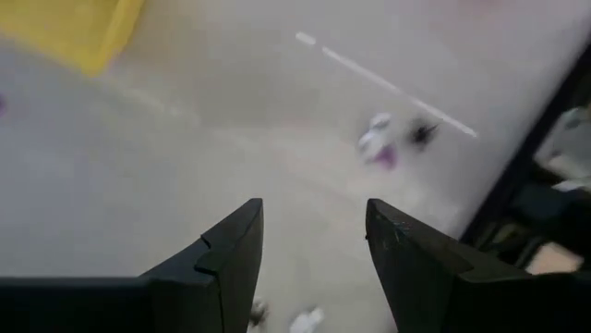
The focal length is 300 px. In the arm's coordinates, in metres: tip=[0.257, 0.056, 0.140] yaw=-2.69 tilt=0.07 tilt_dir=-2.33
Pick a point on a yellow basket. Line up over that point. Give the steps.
Yellow basket: pixel (78, 30)
Spot straight below the gripper: (295, 128)
Offset right in the picture ≈ -0.148 m
Offset up in the picture ≈ 0.072 m
Picture right, in the arm's axes = (cos(yaw), sin(yaw)) = (cos(-2.69), sin(-2.69)) = (-0.900, -0.436)
Picture up, in the arm's axes = (-sin(yaw), cos(yaw)) = (0.436, -0.900)
Move = offset right × picture right + offset up × picture up = -0.148 × (-0.900, -0.436) + 0.072 × (0.436, -0.900) = (0.165, 0.000) m
Goal = tip + move = (0.257, 0.056) + (0.165, 0.000) = (0.422, 0.056) m
Distance to move = √(0.165² + 0.000²) = 0.165 m
Lined up to begin with (within 0.02 m)? 0.165 ≥ 0.02, so no
